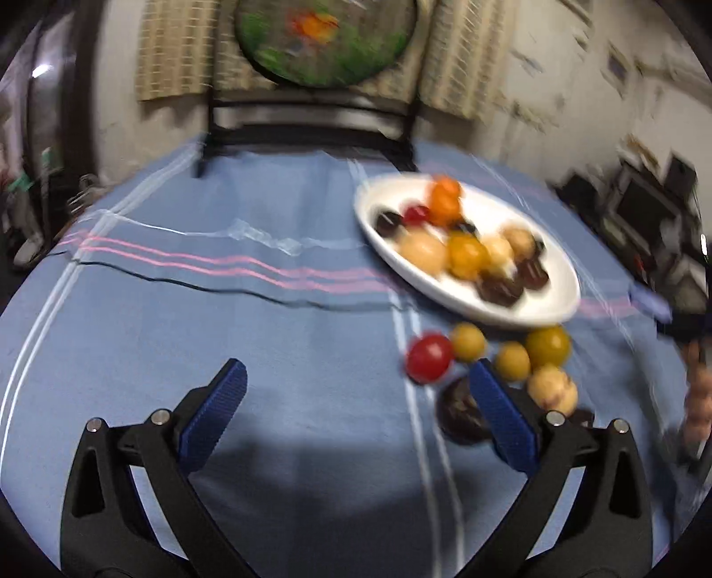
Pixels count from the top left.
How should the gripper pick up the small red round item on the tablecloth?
Close the fingers gently around its sides so it isn't squashed or sent rolling.
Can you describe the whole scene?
A table is covered with a blue cloth that has white, pink and black lines. A white oval dish holds round fruit-like items in orange, red, tan and dark colors, and more of them lie on the cloth in front of it. Behind them are a round decorated panel on a black stand, patterned curtains and a pale wall, and a black gripper with blue pads is in the foreground.
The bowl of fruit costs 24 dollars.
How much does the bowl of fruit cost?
24 dollars
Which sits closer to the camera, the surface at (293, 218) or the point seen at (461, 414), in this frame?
the point seen at (461, 414)
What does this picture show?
A gripper with two blue-padded fingers is over a table with a blue cloth, where small round fruit-like items sit in a white dish and beside it.
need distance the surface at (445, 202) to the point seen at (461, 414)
22.9 centimeters
